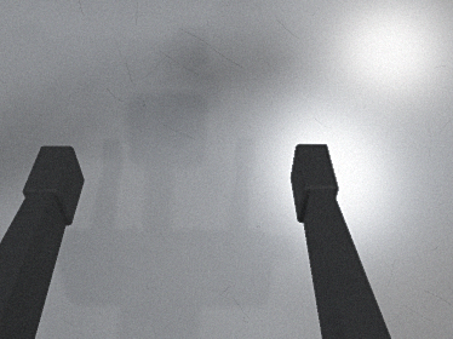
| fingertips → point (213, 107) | 10.4 cm |
